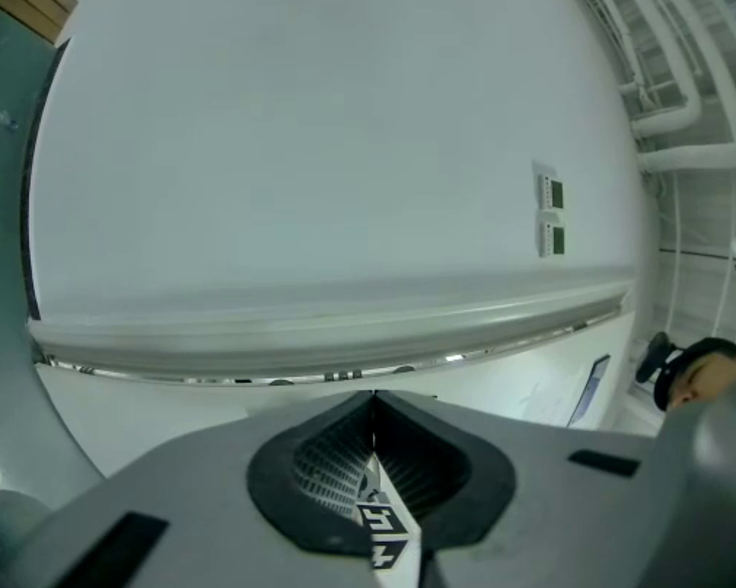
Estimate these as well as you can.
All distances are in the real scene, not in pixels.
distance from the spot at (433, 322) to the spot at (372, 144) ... 0.346 meters
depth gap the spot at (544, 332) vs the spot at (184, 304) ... 0.127 meters
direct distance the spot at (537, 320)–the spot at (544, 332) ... 0.049 meters
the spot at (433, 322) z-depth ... 0.406 meters
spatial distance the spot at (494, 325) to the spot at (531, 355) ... 0.148 meters
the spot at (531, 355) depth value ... 0.453 meters
